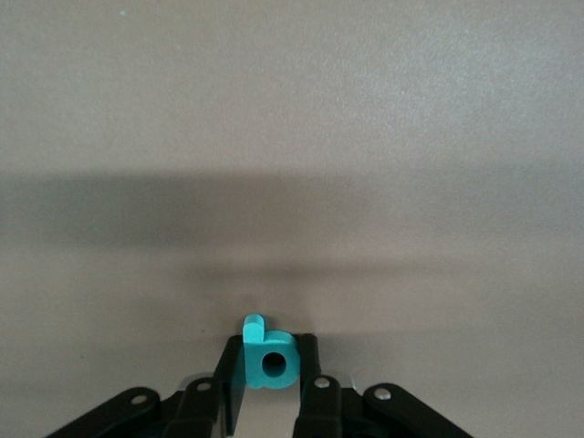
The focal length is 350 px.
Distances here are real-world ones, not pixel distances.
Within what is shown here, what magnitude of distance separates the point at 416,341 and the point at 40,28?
7.55 inches

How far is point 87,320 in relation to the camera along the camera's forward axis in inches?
5.90

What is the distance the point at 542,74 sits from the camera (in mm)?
133

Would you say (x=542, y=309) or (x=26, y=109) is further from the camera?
(x=542, y=309)

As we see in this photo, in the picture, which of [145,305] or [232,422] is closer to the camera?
[232,422]

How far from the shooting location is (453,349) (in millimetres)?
157

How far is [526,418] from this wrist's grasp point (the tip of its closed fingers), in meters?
0.124

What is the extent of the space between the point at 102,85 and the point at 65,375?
0.125 meters

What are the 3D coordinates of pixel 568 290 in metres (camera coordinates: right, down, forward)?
(0.119, 0.029, 0.153)

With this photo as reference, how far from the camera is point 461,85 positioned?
133 mm

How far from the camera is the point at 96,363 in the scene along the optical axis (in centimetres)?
15.4

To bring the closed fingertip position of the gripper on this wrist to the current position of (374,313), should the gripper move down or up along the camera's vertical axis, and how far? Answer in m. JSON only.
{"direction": "up", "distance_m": 0.023}

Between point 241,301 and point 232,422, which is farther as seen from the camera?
point 241,301

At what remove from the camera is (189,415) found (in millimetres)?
96

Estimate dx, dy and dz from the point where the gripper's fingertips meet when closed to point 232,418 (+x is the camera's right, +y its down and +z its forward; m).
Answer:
(-0.012, 0.009, -0.036)

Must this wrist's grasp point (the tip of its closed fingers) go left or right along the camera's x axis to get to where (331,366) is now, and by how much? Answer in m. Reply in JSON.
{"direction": "right", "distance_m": 0.027}

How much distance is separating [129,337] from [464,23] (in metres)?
0.183

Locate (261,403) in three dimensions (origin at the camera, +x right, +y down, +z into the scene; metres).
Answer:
(-0.015, 0.083, 0.161)

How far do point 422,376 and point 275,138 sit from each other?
0.124m

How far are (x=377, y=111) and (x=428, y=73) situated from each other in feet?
0.077

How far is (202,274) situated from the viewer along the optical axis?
0.147 m

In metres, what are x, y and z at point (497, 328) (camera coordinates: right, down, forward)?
(0.090, 0.047, 0.156)

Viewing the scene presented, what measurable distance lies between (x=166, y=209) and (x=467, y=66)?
0.420 feet

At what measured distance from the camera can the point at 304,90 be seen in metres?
0.132

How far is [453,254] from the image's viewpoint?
14.8 cm
